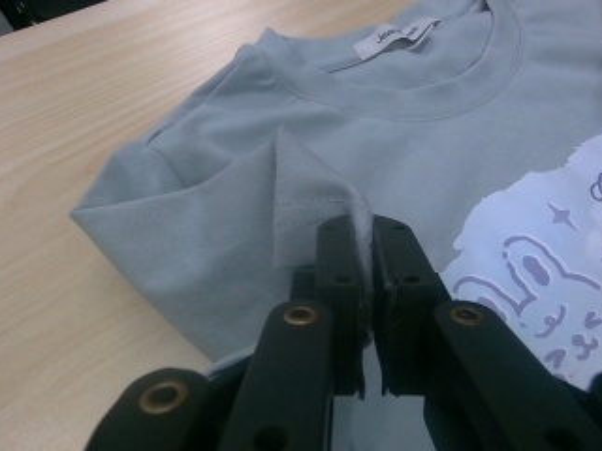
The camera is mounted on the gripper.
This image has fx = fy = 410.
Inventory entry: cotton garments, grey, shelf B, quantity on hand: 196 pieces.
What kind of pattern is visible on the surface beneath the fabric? A light wood grain
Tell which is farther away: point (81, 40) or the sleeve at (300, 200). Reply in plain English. Of point (81, 40) and the sleeve at (300, 200), the one farther from the camera is point (81, 40).
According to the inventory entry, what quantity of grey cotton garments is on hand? 196 pieces
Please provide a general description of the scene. A grey-blue garment with a round neckline and a pale cartoon print lies on a light wooden surface. In the foreground, a black gripper is pinching part of the fabric between its jaws.
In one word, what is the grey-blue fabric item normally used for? Wearing
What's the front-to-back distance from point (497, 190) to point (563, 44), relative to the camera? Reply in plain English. Seen from the camera, point (563, 44) lies further off than point (497, 190) by about 0.043 m.
